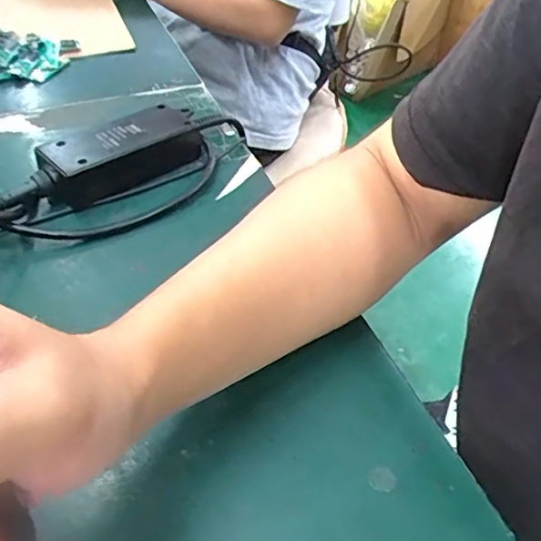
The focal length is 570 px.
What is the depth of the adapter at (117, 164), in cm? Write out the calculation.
Edge pixels: (50, 192), (201, 139)
True span: about 12.4 cm
Apparent span = sqrt((201 - 50)^2 + (192 - 139)^2) = 160 px
Depth = focal length * true span / apparent span = 570 * 12.4 / 160 = 44.2 cm
